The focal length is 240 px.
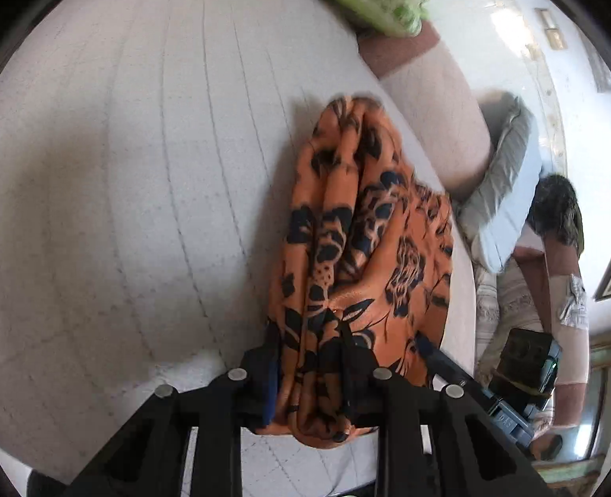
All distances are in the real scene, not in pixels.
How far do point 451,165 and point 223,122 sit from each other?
654mm

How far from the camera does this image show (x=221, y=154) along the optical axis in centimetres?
13.0

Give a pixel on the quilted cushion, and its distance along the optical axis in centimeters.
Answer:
[129,192], 9.1 centimeters

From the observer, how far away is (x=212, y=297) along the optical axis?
0.364 feet

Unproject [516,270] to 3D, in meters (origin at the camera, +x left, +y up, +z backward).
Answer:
(-0.821, -0.069, -0.684)

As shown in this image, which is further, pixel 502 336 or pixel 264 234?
pixel 502 336

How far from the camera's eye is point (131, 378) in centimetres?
7.4

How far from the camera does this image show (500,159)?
504mm

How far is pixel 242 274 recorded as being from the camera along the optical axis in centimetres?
12.5

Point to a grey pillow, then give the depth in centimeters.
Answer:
[504, 184], 49.2 centimeters

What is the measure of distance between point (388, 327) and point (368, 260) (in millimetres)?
50

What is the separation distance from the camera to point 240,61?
0.15m

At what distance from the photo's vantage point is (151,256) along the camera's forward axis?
0.312 feet

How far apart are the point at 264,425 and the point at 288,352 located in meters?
0.04

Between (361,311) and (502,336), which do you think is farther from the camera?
(502,336)

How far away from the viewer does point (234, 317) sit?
116 millimetres

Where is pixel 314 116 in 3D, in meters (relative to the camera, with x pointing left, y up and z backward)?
(-0.008, 0.123, -0.203)

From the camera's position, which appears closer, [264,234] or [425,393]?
[425,393]

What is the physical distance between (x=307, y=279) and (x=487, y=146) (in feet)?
2.41

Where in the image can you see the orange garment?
(346, 240)
